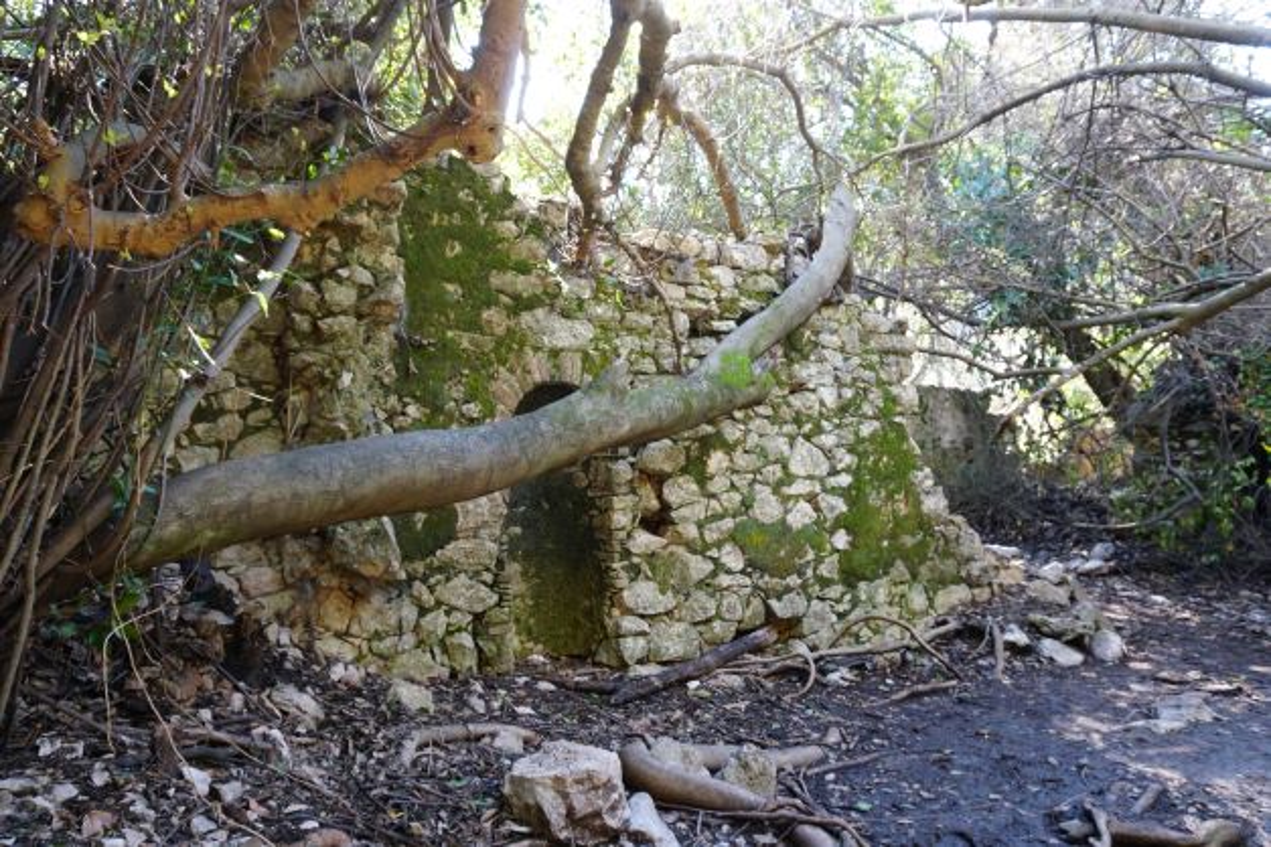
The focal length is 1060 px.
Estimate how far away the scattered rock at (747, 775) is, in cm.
381.4
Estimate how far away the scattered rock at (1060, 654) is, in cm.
619.9
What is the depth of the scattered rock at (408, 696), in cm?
416.4
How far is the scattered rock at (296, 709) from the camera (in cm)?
378.7
